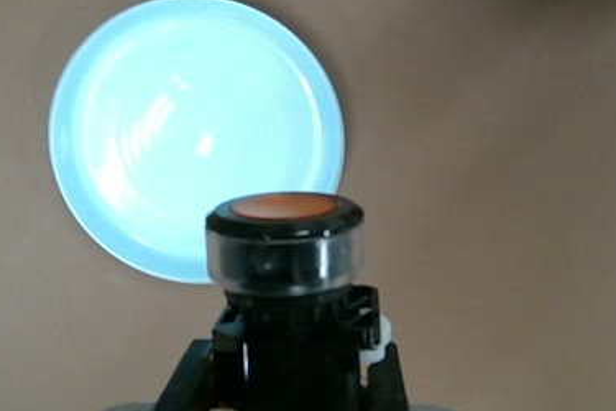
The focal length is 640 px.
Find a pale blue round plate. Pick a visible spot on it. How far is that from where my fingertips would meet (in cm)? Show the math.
Where the fingertips would meet: pixel (290, 399), depth: about 16.4 cm
Pale blue round plate: pixel (191, 106), depth: about 41.4 cm
Forward = object depth - fingertip depth = 41.4 - 16.4 = 25.0 cm
Right of the fingertips: about -8.0 cm
Down from the fingertips: about -9.6 cm
Total distance = sqrt(forward^2 + right^2 + down^2) = sqrt(25.0^2 + (-8.0)^2 + (-9.6)^2) = 27.9 cm
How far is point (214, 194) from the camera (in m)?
0.426
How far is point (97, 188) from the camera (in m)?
0.415
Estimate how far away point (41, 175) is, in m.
0.419
